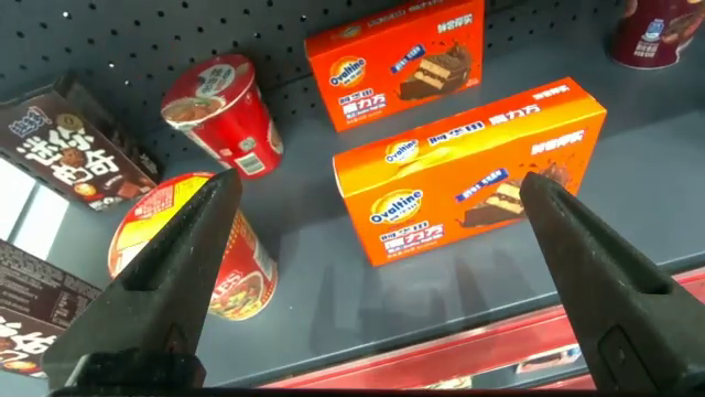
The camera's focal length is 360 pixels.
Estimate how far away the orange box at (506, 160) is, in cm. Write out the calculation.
Physical size ≈ 17.3 cm
Endpoints: (349, 213), (599, 130)
Apparent size = √((599 − 349)² + (213 − 130)²) = 263 px
Distance from the camera = focal length × physical size ÷ apparent size = 360 × 17.3 ÷ 263 = 23.7 cm
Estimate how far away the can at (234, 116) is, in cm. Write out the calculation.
Physical size ≈ 7.8 cm
Endpoints: (187, 135), (264, 106)
Apparent size = √((264 − 187)² + (135 − 106)²) = 82 px
Distance from the camera = focal length × physical size ÷ apparent size = 360 × 7.8 ÷ 82 = 34.2 cm
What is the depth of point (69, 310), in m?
0.275
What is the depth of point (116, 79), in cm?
37.4
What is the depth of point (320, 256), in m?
0.332
